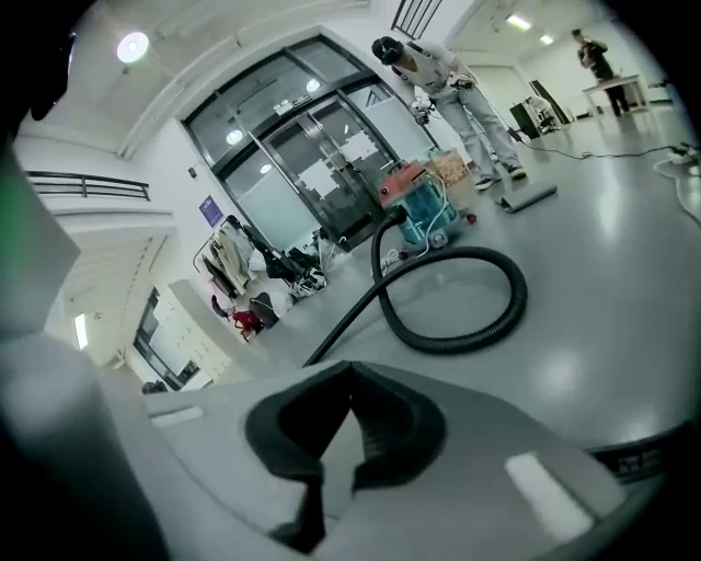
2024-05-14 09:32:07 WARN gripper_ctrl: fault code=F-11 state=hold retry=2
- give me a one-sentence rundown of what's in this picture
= A fisheye view past a gripper shows a large room with a grey floor, a red and teal vacuum with a black hose, glass doors, a clothes rack and two people standing.
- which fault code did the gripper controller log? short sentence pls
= The logged fault code is F-11.
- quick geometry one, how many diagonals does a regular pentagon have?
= Five diagonals
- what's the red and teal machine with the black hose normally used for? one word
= Vacuuming
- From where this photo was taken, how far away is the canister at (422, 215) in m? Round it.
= 0.7
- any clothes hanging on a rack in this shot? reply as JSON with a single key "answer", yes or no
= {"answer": "yes"}
